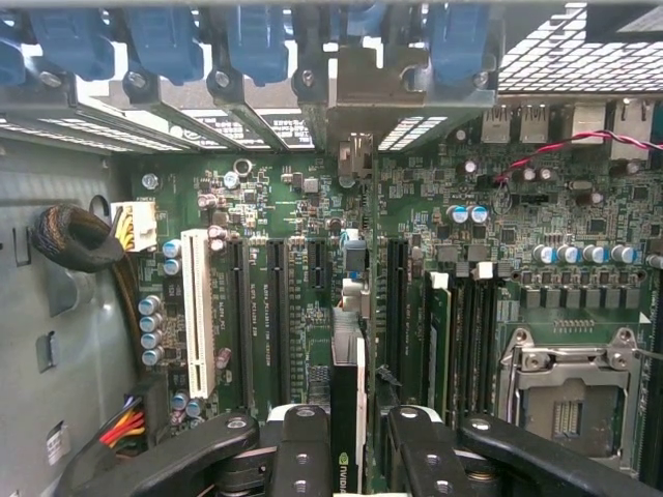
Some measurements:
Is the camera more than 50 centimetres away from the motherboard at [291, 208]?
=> No.
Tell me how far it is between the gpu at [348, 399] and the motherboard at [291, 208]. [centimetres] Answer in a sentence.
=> The distance of the gpu at [348, 399] from the motherboard at [291, 208] is about 11.3 centimetres.
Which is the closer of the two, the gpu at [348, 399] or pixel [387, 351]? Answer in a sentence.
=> Of the gpu at [348, 399] and pixel [387, 351], the shallower in depth is the gpu at [348, 399].
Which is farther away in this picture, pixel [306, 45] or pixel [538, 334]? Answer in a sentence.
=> Of pixel [306, 45] and pixel [538, 334], the one farther from the camera is pixel [538, 334].
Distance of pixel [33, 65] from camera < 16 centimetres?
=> Yes.
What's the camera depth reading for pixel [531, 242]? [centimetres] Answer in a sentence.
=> The distance between the camera and pixel [531, 242] comes out to 21.0 centimetres.
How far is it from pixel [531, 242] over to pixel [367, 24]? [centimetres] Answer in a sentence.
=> The distance from pixel [531, 242] to pixel [367, 24] is 16.3 centimetres.
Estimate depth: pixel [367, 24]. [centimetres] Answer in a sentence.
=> From the lens, pixel [367, 24] is about 8.6 centimetres away.
